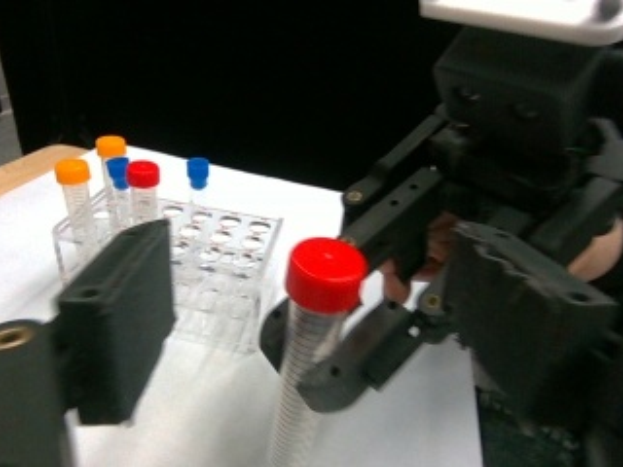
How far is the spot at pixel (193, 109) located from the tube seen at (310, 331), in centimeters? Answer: around 105.7 cm
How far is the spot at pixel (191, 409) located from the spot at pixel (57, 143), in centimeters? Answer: around 138.8 cm
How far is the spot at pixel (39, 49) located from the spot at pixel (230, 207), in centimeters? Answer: around 109.6 cm
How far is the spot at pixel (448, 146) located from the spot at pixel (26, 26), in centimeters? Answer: around 139.9 cm
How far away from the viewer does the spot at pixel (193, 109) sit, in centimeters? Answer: around 107.2 cm
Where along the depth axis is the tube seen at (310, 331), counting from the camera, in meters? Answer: around 0.121 m
